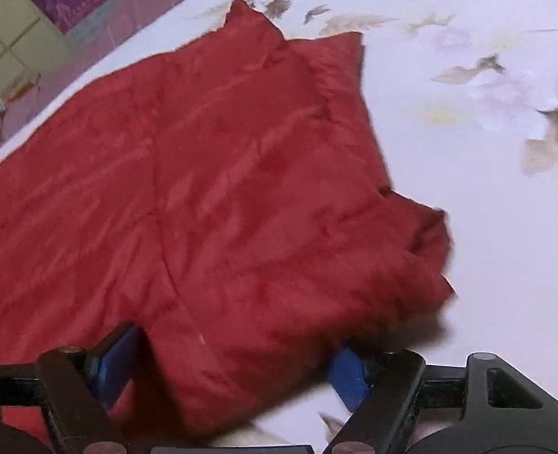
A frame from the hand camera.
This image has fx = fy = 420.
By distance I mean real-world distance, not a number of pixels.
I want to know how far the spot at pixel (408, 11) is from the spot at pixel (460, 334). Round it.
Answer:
0.22 m.
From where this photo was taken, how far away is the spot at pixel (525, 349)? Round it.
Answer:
0.12 m.
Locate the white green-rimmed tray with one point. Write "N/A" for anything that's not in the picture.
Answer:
N/A
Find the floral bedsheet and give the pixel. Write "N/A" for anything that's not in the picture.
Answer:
(540, 119)
